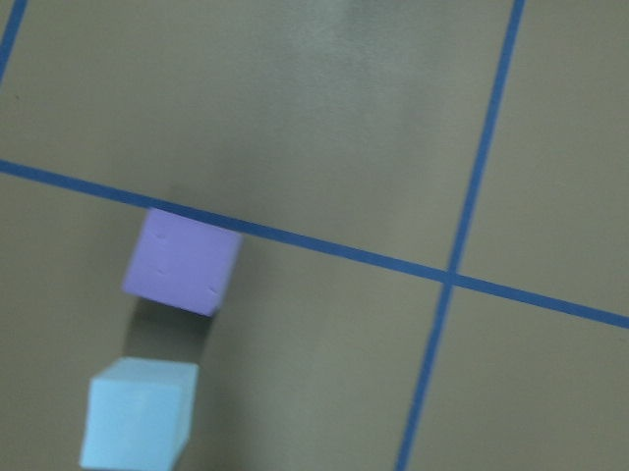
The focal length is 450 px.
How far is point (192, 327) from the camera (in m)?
0.376
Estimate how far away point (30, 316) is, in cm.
36.7
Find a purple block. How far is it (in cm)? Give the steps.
Location: (184, 257)
Edges: (134, 248), (229, 276)
Span in the image = √((229 − 134)² + (276 − 248)²) = 99 px
True span ≈ 6.7 cm
Distance from the camera = focal length × true span / span in the image = 450 × 6.7 / 99 = 30.5 cm
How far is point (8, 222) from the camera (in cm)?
36.7
